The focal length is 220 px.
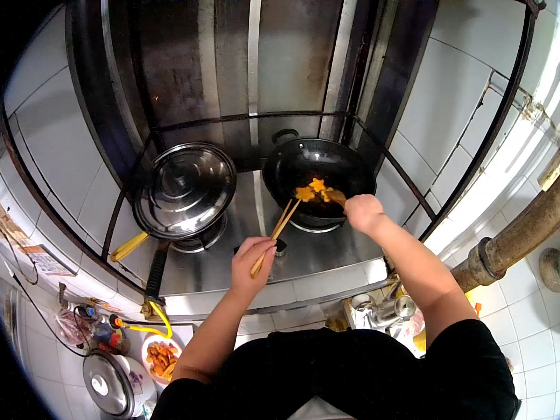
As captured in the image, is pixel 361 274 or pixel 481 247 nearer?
pixel 481 247

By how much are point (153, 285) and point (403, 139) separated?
0.738 m

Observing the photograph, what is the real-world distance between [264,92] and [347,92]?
0.336m

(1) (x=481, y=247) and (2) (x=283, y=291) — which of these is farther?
(2) (x=283, y=291)

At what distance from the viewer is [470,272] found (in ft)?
1.351

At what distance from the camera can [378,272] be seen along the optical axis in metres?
0.668

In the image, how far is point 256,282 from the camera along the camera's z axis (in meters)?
0.375

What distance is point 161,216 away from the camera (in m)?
0.597

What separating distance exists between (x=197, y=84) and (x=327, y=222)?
645mm

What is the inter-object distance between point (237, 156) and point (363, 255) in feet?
2.191

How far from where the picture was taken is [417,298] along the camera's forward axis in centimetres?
28.5

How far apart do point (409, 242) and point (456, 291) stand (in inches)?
5.02

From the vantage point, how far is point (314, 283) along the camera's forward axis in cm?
66.0

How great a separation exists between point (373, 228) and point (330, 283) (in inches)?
13.64

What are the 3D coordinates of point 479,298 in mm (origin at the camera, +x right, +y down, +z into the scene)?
(716, 337, 487)

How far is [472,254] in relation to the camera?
0.411 meters

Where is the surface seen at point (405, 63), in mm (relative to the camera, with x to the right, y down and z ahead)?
(419, -523, 533)

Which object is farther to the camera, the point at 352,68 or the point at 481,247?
the point at 352,68

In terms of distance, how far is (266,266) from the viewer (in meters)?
0.386

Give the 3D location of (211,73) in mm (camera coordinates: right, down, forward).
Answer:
(-240, -441, 579)

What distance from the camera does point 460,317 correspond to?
209mm
